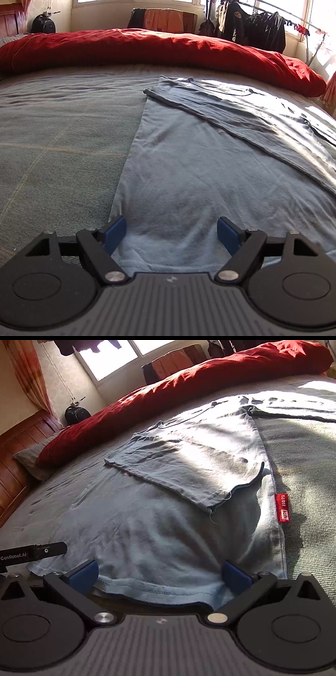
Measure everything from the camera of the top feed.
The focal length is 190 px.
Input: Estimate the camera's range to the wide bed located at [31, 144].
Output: 22.3 centimeters.
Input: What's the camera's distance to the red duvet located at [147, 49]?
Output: 65.3 centimeters.
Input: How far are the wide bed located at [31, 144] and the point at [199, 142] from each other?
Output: 23.8 centimeters.
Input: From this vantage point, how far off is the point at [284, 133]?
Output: 31.2 centimeters.
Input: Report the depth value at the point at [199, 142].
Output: 25.6 centimeters.
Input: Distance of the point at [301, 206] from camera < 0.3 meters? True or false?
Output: True.
